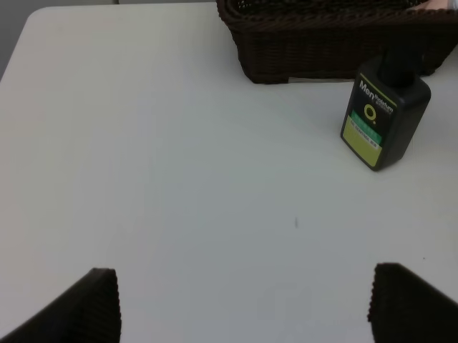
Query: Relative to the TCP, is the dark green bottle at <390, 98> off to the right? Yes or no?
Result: Yes.
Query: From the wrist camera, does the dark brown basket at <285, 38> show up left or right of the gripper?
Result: Right.
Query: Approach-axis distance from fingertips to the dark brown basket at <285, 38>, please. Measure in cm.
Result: 37.4cm.
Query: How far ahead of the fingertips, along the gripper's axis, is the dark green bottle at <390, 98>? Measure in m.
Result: 0.258m.
